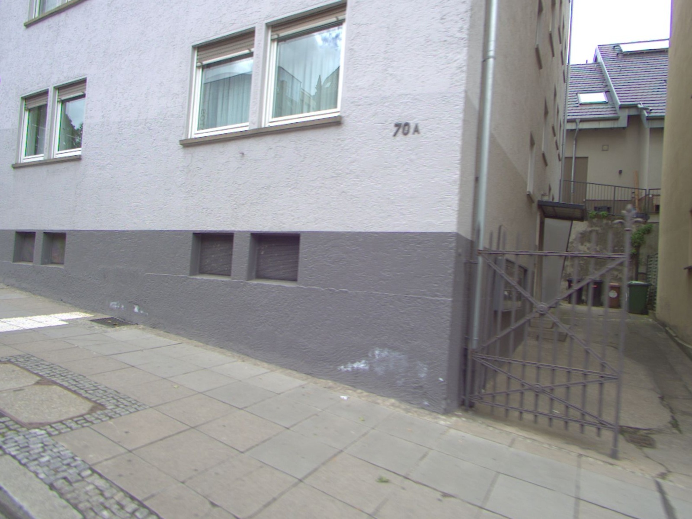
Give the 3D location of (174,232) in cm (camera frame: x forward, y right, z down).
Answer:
(605, -242, -37)

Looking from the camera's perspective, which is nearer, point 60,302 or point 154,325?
point 154,325

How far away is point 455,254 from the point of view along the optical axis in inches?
159

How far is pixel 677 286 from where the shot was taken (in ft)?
32.7

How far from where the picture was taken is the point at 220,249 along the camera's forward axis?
5790 millimetres

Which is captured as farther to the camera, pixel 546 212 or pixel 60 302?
pixel 546 212

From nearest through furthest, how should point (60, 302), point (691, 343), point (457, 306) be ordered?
point (457, 306) < point (60, 302) < point (691, 343)

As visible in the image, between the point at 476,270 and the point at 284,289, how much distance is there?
2.19 metres

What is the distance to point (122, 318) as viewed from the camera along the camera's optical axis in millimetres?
6495

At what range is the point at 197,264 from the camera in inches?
234

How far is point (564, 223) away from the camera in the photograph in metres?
11.0

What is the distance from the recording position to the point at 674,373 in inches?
275

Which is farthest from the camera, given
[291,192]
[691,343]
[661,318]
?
[661,318]

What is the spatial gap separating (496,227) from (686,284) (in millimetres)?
6385

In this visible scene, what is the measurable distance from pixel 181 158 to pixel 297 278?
2.58 meters

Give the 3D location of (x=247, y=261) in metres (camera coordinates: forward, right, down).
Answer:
(5.31, -1.23, 0.03)

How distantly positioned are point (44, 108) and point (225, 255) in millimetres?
5751

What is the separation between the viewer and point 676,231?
34.2ft

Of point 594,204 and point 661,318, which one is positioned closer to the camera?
point 661,318

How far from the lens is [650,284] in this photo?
14.4 m

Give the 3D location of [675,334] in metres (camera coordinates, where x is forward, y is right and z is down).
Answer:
(9.83, 7.65, 1.69)

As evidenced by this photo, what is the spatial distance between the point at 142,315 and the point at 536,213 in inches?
320

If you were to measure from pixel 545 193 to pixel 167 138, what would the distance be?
9.07 meters
